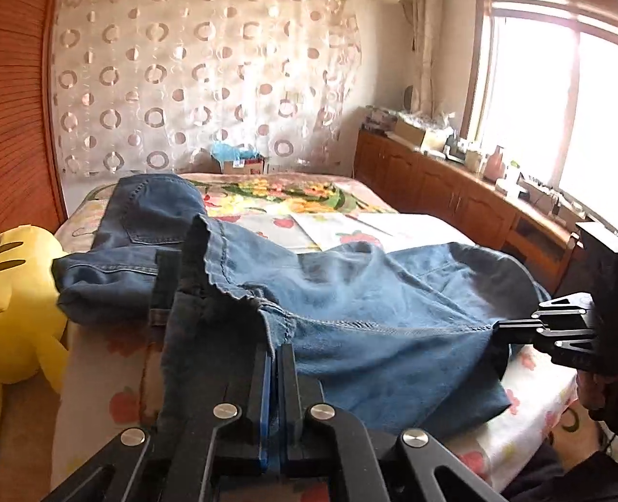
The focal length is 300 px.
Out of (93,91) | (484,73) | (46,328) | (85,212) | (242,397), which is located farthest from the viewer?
(484,73)

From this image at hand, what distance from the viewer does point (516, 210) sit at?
4.122 ft

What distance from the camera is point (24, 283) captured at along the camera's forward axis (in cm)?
32.4

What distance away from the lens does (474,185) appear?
1.490 meters

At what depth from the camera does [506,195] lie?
1380mm

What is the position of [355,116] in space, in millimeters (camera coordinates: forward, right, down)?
(2268, 404, -1112)

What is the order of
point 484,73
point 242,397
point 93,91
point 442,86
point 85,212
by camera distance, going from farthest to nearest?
point 442,86 > point 484,73 > point 93,91 > point 85,212 > point 242,397

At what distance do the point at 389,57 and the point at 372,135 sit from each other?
2.542 ft

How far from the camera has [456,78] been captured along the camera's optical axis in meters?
1.785

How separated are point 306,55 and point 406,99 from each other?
0.922 metres

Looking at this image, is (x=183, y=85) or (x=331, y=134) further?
(x=331, y=134)

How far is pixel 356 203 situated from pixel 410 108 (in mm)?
1267

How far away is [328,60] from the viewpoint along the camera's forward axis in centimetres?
194.6

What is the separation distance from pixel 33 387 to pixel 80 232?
0.662 metres

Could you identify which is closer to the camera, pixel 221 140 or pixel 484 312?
pixel 484 312

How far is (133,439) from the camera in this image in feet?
0.172

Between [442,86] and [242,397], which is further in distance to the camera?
[442,86]

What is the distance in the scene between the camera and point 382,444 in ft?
0.210

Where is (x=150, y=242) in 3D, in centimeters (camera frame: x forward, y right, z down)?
(32.3, -19.1, -1.4)

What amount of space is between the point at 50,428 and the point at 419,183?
2111mm

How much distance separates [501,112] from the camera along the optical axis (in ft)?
5.392

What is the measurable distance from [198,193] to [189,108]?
1.746m

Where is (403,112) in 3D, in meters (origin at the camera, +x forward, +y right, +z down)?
(2.215, 0.813, -1.170)
